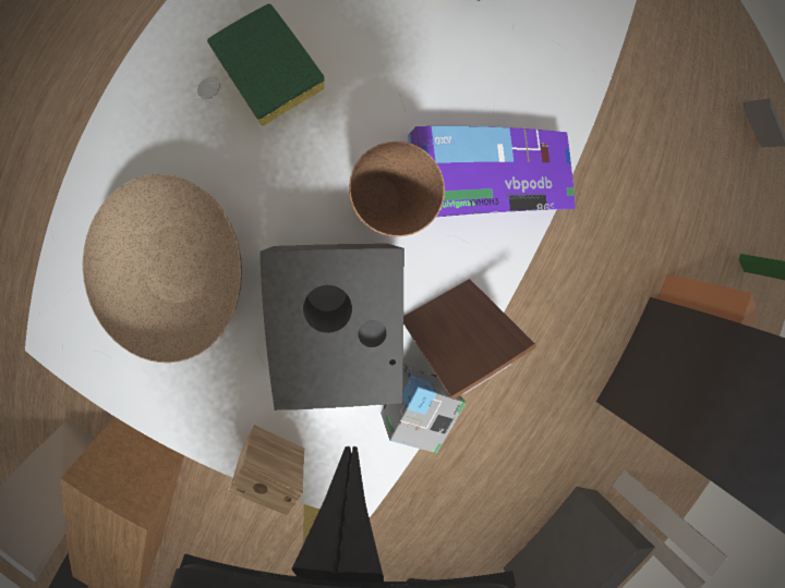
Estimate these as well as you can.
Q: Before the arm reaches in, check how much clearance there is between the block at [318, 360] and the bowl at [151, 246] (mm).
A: 21
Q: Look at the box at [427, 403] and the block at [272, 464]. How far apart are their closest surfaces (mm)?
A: 98
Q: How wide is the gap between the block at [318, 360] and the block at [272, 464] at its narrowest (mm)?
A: 71
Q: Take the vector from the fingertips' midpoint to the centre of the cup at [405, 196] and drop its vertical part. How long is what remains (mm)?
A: 120
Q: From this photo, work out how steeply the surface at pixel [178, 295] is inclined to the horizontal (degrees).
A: 0
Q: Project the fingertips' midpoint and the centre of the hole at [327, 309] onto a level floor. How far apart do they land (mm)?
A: 22
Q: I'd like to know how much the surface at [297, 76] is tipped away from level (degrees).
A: 0
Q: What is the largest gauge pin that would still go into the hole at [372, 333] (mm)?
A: 23
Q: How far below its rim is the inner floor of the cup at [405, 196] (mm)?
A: 94
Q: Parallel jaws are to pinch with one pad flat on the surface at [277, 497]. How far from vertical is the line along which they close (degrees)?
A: 1
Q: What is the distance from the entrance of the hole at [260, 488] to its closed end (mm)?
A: 11
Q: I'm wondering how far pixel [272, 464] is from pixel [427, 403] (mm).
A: 167
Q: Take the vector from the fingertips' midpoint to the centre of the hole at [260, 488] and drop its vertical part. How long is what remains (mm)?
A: 174
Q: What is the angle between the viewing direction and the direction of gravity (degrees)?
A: 16
